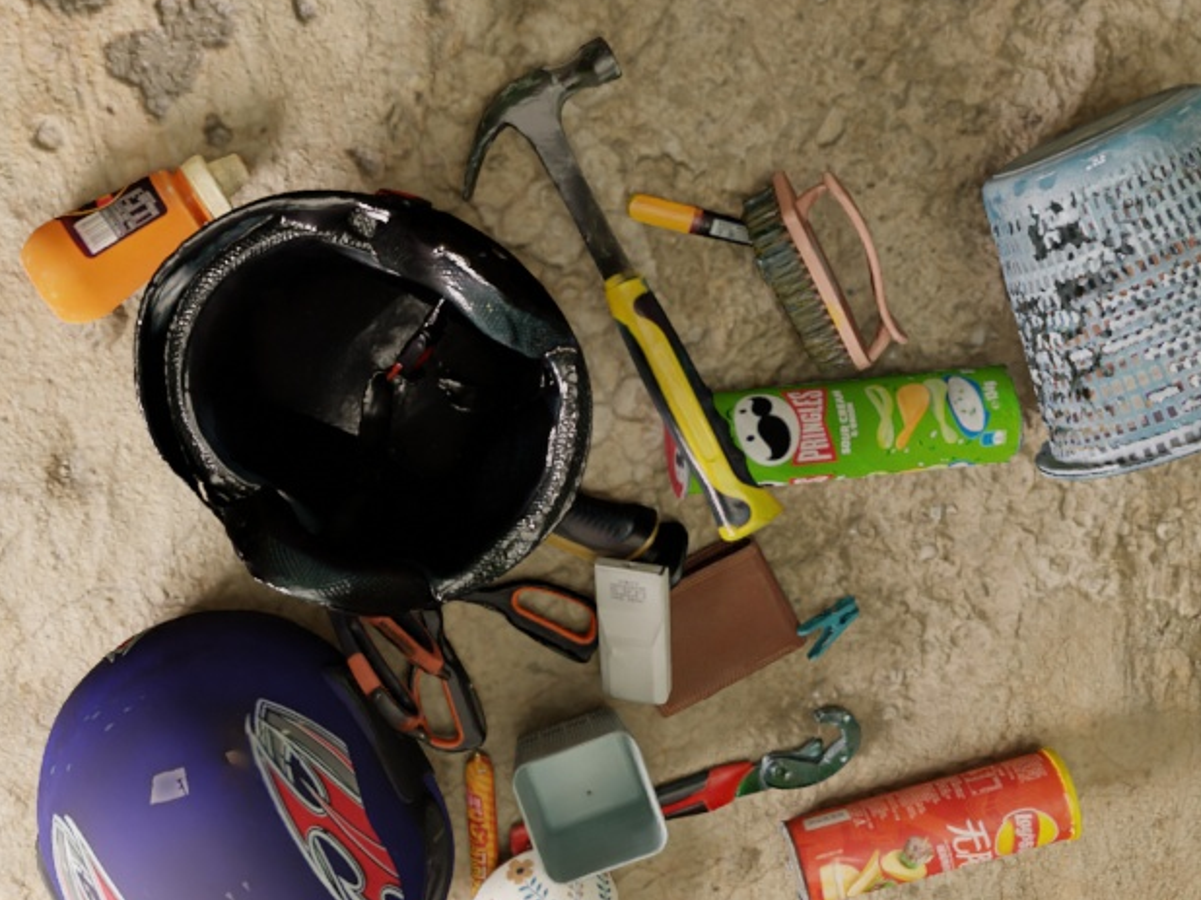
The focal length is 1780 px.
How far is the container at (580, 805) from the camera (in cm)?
124.9
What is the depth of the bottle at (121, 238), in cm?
110.7
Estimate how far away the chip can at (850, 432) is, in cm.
121.0
